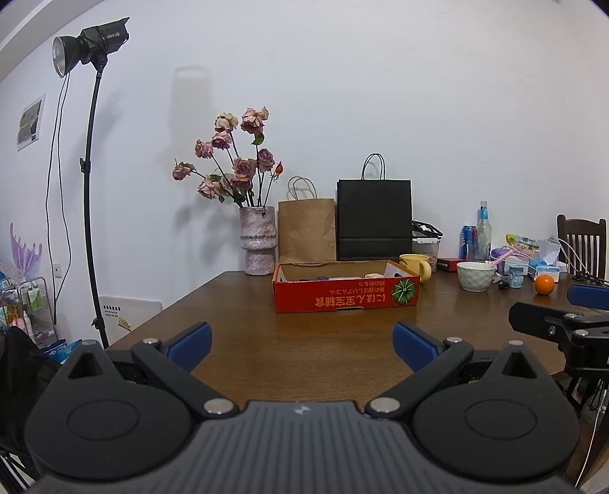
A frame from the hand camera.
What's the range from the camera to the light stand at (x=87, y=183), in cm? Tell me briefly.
Somewhere near 76.3 centimetres.
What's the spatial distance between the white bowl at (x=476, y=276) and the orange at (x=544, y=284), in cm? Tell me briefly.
It's about 21.9 centimetres.
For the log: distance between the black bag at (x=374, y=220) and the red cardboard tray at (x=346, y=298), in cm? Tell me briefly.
Around 41.4 centimetres, point to point.
